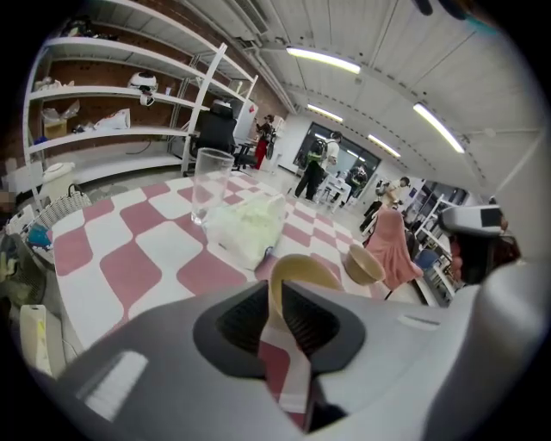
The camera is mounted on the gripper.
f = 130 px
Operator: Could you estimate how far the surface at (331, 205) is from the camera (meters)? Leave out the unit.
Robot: 3.658
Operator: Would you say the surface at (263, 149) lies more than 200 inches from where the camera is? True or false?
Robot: False.
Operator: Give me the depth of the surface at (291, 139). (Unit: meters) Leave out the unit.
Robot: 4.999
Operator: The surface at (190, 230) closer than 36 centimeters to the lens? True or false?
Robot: True.
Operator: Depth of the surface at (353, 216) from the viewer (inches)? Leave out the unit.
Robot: 152.6
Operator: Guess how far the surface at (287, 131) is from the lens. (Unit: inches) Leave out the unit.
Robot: 193.5
